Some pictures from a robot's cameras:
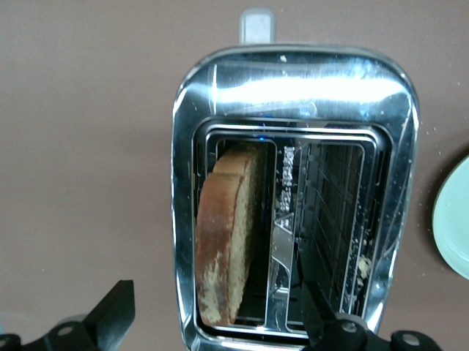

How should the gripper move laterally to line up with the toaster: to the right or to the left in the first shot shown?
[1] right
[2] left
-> [1]
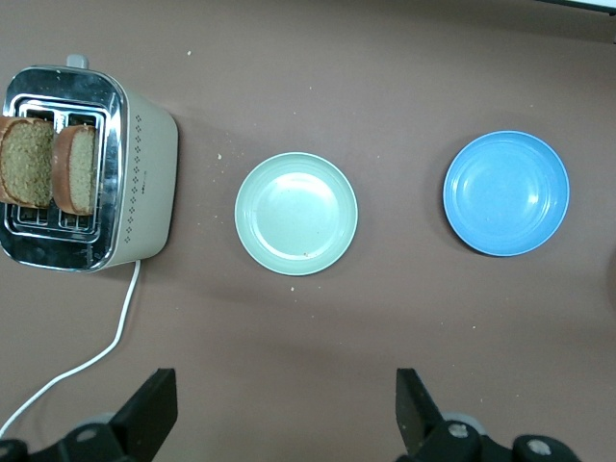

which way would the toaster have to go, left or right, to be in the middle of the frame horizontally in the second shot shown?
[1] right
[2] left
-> [1]
